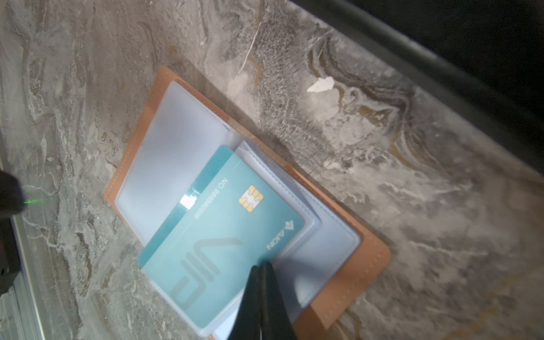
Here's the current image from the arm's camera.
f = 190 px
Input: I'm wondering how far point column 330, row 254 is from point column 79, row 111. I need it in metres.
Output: 0.257
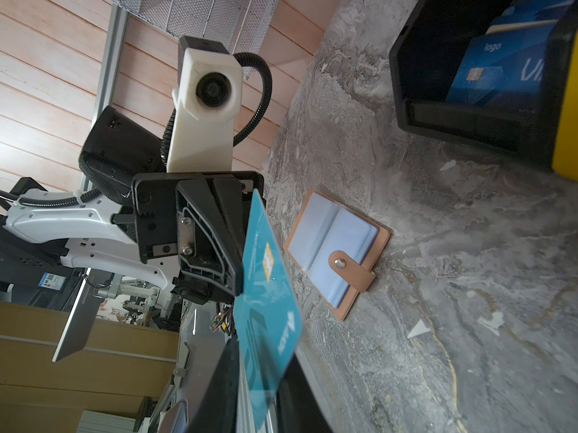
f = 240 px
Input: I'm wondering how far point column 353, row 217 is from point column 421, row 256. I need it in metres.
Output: 0.088
